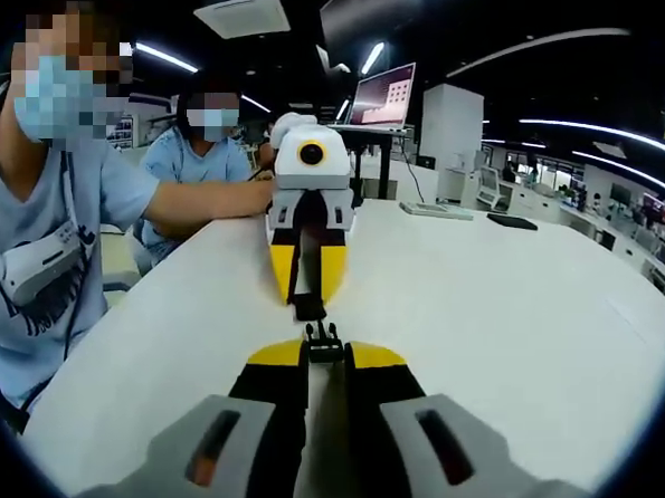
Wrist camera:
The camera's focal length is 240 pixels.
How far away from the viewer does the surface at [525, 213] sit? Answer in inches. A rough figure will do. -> 79
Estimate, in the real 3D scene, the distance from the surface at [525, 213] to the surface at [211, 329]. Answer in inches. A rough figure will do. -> 118
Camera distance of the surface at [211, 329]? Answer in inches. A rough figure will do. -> 5
